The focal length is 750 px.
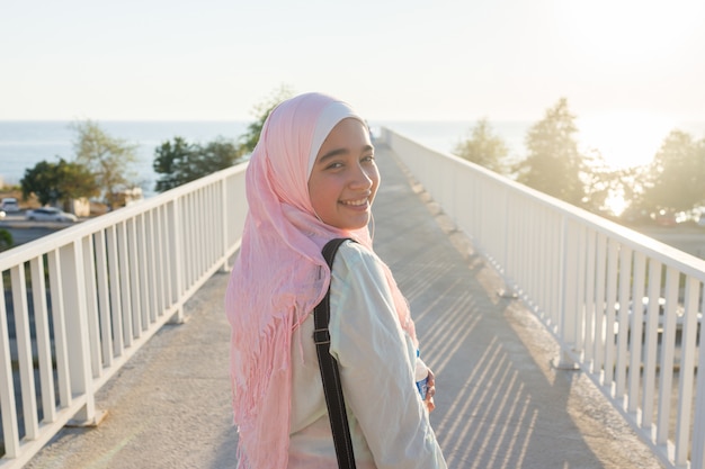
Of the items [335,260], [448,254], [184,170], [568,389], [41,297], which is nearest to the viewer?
[335,260]

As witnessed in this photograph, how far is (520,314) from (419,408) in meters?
4.52

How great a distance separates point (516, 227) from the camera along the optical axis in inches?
241

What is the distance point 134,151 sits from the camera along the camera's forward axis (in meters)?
76.1

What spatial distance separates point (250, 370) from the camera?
1815 mm

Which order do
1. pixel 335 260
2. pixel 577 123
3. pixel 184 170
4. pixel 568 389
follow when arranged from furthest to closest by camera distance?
pixel 577 123 > pixel 184 170 > pixel 568 389 > pixel 335 260

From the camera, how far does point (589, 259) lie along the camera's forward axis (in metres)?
4.16

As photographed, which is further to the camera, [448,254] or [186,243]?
[448,254]

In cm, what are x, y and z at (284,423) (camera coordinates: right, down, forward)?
(-16, 43, 170)

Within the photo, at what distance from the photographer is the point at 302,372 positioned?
5.53 feet

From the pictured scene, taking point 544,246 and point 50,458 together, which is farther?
point 544,246

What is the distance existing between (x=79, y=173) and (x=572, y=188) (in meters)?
49.0

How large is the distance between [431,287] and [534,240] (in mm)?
1517

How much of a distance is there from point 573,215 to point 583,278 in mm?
375

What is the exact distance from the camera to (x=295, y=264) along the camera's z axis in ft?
5.58

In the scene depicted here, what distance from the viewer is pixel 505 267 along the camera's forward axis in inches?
257

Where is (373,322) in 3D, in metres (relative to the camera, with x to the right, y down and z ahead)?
(0.04, 0.18, 1.57)

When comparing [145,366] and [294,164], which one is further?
[145,366]

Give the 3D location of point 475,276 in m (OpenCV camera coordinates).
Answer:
(1.21, 0.41, 7.35)

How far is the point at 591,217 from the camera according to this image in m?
4.18

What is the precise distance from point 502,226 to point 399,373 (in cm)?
523

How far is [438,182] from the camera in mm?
11844

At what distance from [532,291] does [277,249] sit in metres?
4.10
